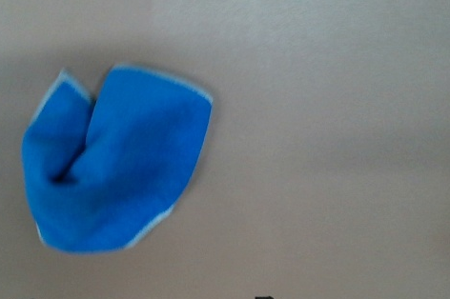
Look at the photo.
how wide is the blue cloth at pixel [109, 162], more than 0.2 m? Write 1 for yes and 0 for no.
0
